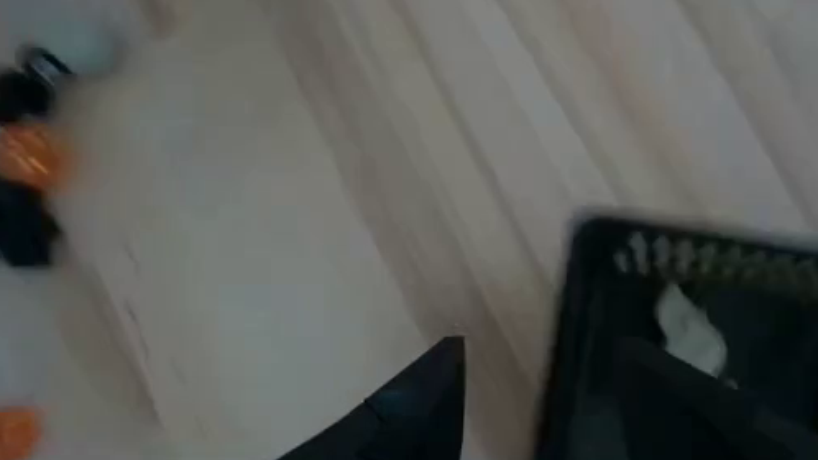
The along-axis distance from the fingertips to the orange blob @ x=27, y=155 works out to 0.11 meters.
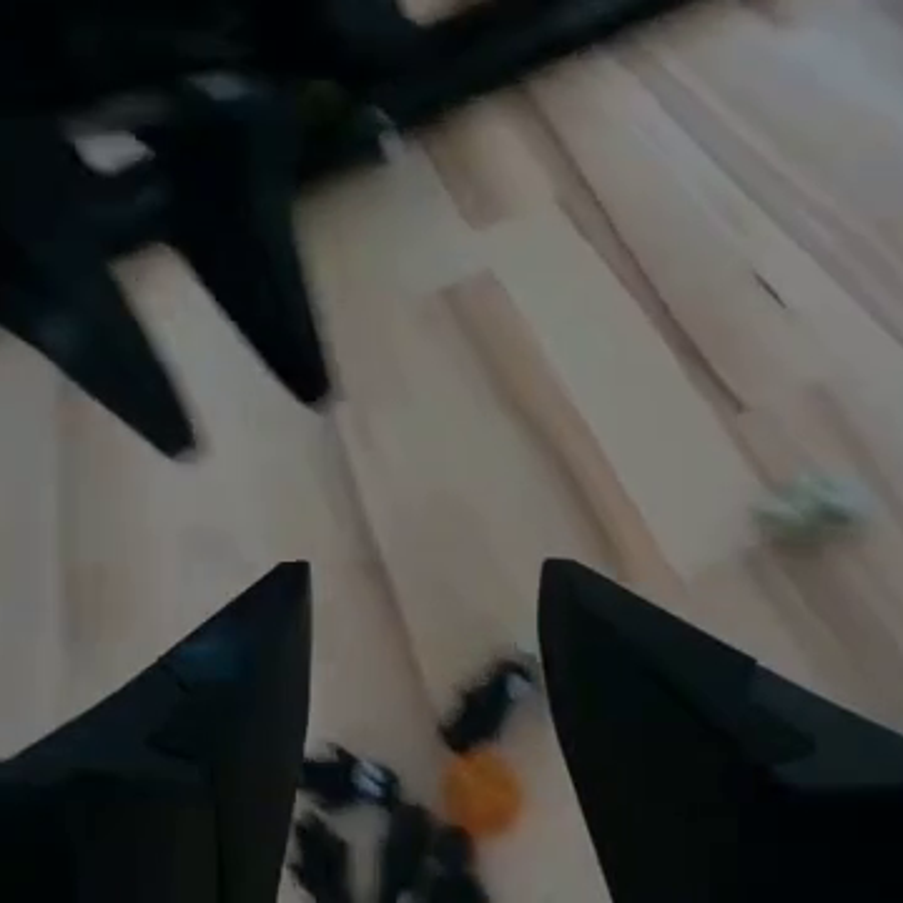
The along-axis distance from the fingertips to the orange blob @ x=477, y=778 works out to 0.10 meters.
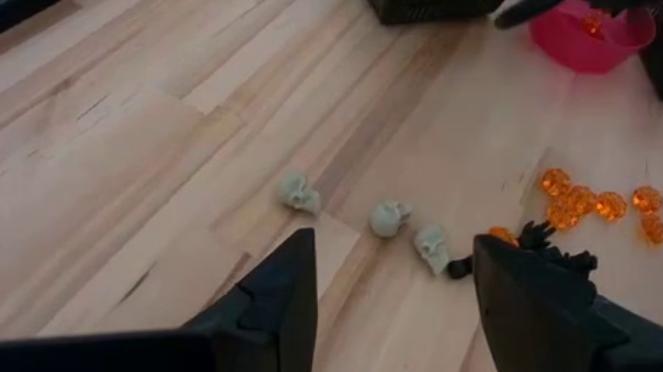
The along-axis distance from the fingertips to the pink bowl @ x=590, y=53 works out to 0.35 meters.
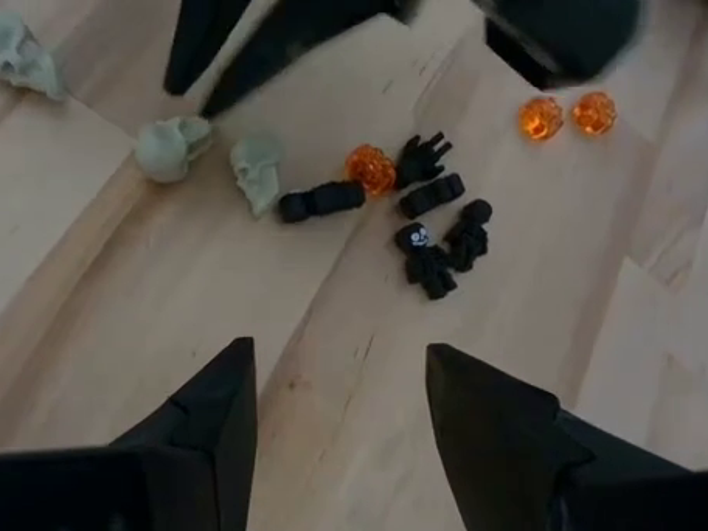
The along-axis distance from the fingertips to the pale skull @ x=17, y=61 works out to 0.09 meters.
